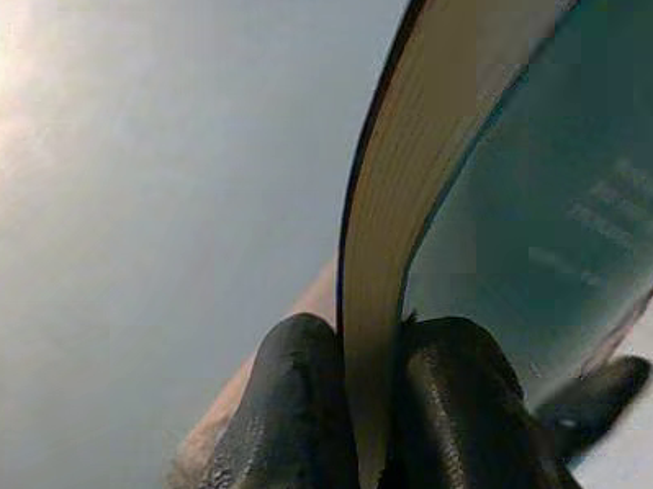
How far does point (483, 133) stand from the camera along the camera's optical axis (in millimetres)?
80

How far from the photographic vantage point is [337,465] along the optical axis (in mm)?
64

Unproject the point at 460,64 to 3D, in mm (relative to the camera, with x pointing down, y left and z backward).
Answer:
(-18, -13, -67)

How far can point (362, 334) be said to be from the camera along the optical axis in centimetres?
8.1

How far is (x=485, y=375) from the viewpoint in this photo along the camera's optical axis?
0.071 m

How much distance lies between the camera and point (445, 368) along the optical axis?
0.072 meters

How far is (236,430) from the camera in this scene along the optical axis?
0.068 m

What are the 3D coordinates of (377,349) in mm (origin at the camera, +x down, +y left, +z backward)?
(13, -6, -82)

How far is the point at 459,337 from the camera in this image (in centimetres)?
7.6

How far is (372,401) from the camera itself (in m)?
0.085

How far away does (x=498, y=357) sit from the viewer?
3.01 inches

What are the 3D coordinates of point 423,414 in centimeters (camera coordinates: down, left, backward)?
(1.8, -1.0, -6.9)
